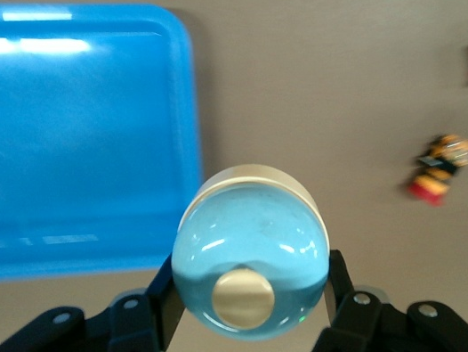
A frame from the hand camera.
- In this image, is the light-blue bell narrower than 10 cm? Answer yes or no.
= yes
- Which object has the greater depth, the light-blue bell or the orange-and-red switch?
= orange-and-red switch
